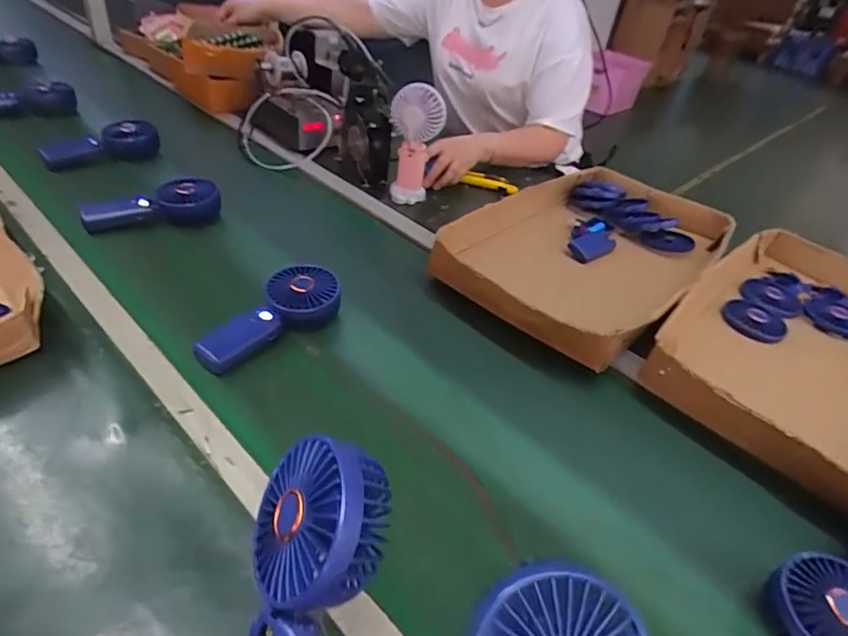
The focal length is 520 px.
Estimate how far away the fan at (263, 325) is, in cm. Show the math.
Opposite edges: (192, 351), (338, 280)
Real size ≈ 18.9 cm
Size in pixels = √((338 - 192)² + (351 - 280)²) = 162 px
Distance = focal length · real size / size in pixels = 520 · 18.9 / 162 = 60.7 cm
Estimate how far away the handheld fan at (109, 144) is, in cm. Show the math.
Opposite edges: (37, 152), (159, 136)
Real size ≈ 20.5 cm
Size in pixels = √((159 - 37)² + (152 - 136)²) = 123 px
Distance = focal length · real size / size in pixels = 520 · 20.5 / 123 = 86.7 cm
